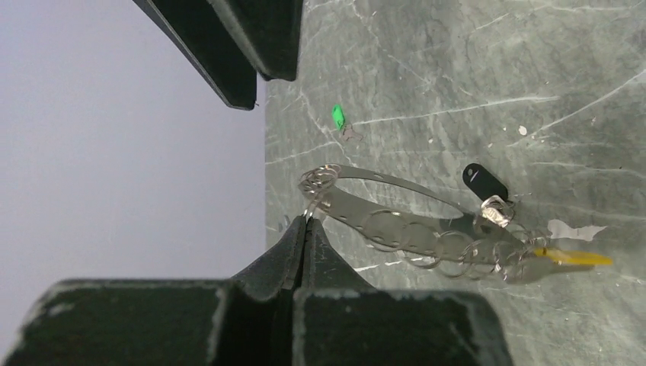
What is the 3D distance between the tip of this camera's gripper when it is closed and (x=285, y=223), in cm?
50.1

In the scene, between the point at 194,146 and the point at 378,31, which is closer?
the point at 378,31

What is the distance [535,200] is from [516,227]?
0.082 feet

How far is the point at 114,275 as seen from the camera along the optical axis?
571 millimetres

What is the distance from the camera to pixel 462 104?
312mm

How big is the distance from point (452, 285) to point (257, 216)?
51.3cm

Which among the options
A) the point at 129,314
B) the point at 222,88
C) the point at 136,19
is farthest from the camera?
the point at 136,19

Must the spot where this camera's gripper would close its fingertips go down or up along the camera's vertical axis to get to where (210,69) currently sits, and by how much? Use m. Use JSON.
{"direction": "up", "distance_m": 0.067}

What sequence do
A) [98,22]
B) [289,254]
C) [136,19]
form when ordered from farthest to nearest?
[136,19], [98,22], [289,254]

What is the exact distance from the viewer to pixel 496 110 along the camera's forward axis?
0.280 m

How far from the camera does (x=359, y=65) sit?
0.473 metres

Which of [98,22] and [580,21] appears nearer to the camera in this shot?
[580,21]

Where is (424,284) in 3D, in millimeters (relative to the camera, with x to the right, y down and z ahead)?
(102, 99, 328)

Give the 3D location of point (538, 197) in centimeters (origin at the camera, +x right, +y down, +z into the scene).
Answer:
(16.2, 0.9, 24.3)

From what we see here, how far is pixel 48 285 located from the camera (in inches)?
20.55

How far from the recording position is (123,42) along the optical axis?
0.699 meters

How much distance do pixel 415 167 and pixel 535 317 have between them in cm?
17.6

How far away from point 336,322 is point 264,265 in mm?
62

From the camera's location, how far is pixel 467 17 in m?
0.317

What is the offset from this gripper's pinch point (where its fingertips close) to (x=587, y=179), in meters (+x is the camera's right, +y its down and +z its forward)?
(0.184, -0.021, 0.069)

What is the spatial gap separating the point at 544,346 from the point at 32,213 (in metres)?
0.711

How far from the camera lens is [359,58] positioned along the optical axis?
0.475m

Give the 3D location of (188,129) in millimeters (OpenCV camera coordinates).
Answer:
(-292, -122, 717)

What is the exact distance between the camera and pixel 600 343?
203 millimetres

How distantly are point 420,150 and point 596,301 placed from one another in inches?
7.70

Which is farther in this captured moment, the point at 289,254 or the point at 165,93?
the point at 165,93

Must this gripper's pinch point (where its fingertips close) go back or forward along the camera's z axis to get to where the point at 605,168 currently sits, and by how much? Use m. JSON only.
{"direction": "forward", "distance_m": 0.061}
